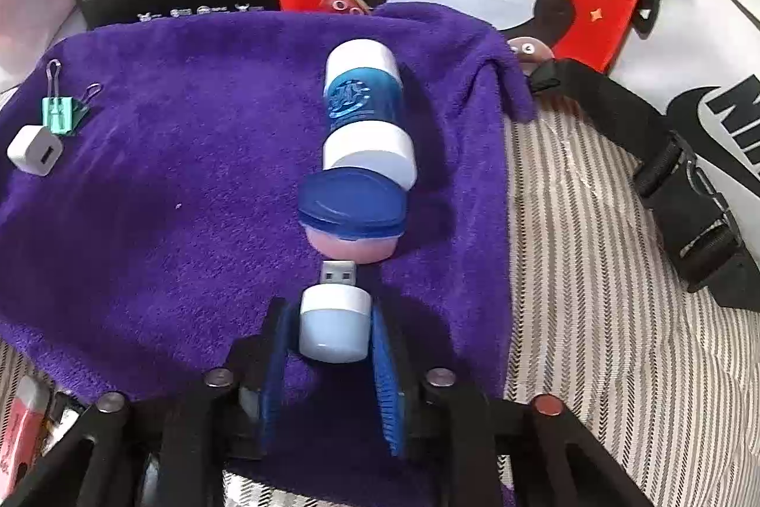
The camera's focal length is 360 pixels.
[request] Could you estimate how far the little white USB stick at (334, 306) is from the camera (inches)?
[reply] 4.3
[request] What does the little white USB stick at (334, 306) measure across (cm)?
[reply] 2.2
